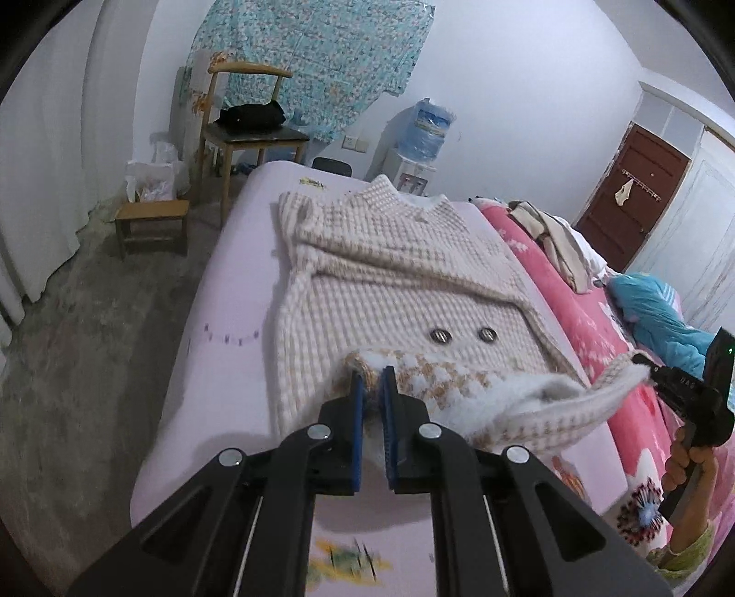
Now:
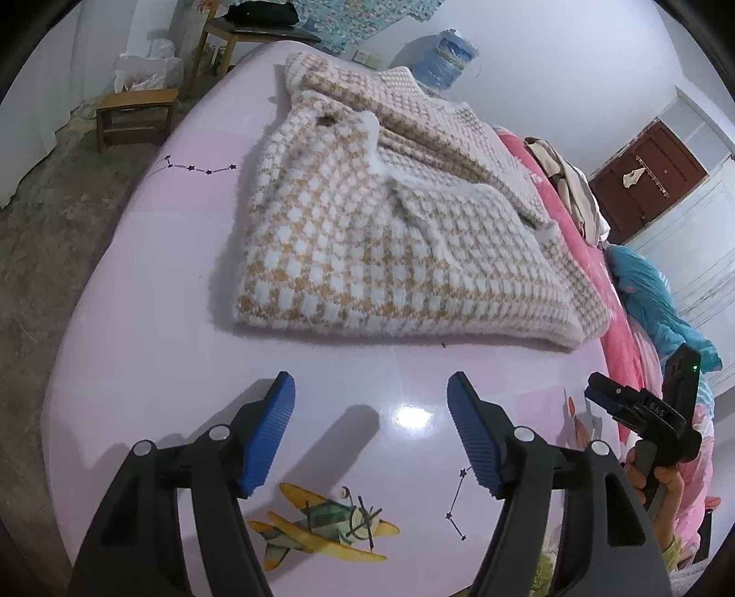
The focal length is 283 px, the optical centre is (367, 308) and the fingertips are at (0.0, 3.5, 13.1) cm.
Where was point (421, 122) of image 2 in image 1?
[397, 252]
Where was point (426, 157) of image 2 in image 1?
[405, 282]
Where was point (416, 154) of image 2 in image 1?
[396, 283]
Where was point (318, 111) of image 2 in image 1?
[310, 271]
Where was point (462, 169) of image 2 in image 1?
[439, 282]
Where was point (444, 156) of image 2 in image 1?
[422, 276]
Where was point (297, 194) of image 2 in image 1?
[306, 363]
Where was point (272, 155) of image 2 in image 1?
[283, 327]
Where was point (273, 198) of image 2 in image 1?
[290, 366]
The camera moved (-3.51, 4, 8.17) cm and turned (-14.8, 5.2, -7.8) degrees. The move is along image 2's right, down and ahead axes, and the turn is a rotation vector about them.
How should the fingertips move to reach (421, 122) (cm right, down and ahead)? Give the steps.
In image 1: (397, 252)
Lens distortion: too large to triangulate
Depth ≈ 25.0 cm
Right of the camera ≈ 5.8 cm
Down from the camera ≈ -19.8 cm
Offset = (right, down, depth) - fingertips = (5.8, -19.8, 25.0) - (0.0, 3.5, 13.1) = (5.8, -23.3, 11.9) cm
Between the fingers? no
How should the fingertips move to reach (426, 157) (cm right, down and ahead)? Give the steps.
In image 1: (405, 282)
Lens distortion: too large to triangulate
Depth ≈ 26.2 cm
Right of the camera ≈ 6.2 cm
Down from the camera ≈ -15.9 cm
Offset = (right, down, depth) - fingertips = (6.2, -15.9, 26.2) - (0.0, 3.5, 13.1) = (6.2, -19.4, 13.1) cm
Between the fingers? no
